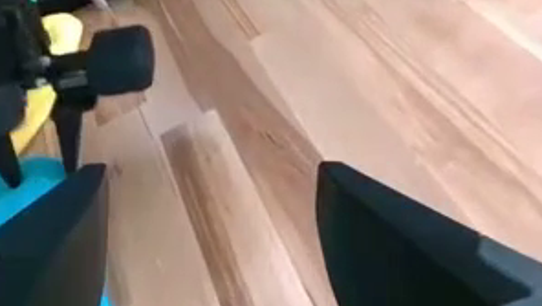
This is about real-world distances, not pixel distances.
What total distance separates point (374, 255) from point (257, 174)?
0.285 m

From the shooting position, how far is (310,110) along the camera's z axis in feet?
1.290

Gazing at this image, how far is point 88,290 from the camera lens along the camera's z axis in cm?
8.7

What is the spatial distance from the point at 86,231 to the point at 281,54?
36.4cm

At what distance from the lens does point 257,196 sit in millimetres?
363

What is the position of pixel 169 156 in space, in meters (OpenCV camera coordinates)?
(-0.070, 0.002, 0.404)

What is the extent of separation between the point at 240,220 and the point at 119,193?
0.093m

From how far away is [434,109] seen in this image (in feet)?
1.207

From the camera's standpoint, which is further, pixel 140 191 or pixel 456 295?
pixel 140 191

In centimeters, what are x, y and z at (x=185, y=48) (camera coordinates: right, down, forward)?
(-7.0, -8.4, 47.3)

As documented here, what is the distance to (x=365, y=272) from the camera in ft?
0.301

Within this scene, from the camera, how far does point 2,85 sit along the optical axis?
0.310 meters

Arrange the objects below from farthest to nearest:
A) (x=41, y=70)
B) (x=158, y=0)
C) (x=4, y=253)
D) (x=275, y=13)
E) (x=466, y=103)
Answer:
(x=158, y=0) > (x=275, y=13) > (x=466, y=103) > (x=41, y=70) > (x=4, y=253)

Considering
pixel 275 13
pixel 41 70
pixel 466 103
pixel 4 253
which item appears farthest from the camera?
pixel 275 13

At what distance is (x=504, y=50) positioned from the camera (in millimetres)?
381

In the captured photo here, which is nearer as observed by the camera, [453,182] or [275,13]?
[453,182]

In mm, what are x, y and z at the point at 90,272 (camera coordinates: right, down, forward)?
(-27, 18, 88)

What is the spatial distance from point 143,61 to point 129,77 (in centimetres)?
1.4

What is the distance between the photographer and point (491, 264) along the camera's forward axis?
74 mm

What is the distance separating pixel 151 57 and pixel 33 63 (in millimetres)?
74

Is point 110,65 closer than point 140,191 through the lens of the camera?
Yes

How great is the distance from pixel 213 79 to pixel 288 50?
0.192 feet

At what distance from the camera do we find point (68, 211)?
81mm
